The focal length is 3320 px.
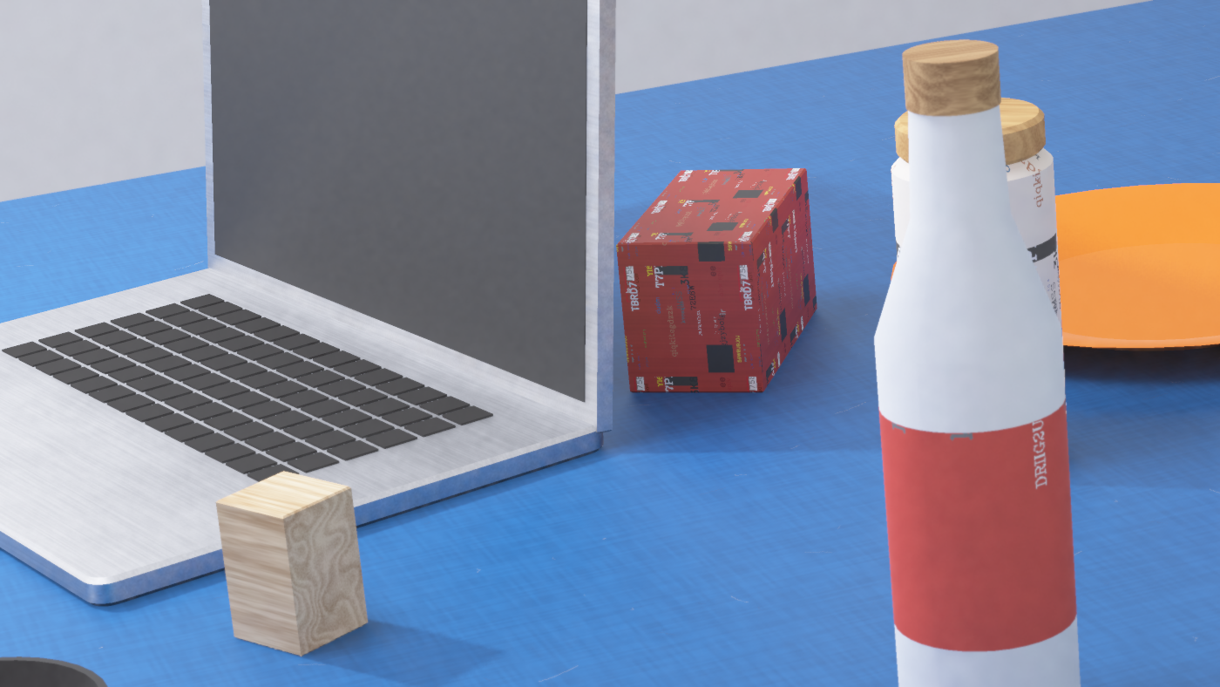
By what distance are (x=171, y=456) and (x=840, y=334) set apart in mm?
317

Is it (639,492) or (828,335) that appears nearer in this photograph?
(639,492)

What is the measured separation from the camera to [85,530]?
1332 millimetres

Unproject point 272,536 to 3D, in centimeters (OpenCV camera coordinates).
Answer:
(-12.3, 7.0, 120.9)

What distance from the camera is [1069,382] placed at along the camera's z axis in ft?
4.688

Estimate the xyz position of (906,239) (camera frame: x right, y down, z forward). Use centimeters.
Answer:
(9.4, -3.3, 105.4)

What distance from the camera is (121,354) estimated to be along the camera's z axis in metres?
1.553

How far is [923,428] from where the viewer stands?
3.449ft

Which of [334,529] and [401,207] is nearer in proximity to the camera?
[334,529]

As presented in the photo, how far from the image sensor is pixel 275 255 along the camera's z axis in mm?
1615

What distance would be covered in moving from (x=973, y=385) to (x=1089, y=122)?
2.691ft

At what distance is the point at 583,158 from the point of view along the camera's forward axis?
4.513 feet

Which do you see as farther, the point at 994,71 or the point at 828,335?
the point at 828,335

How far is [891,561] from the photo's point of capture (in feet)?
3.569

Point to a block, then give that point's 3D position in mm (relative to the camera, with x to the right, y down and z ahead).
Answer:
(292,562), at (-116, 80, 1209)

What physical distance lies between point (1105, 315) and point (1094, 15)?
24.33 inches

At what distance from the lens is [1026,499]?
1.056 meters

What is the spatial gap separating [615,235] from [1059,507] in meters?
0.666

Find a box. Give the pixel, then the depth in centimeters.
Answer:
(717,281), 144.1 centimeters
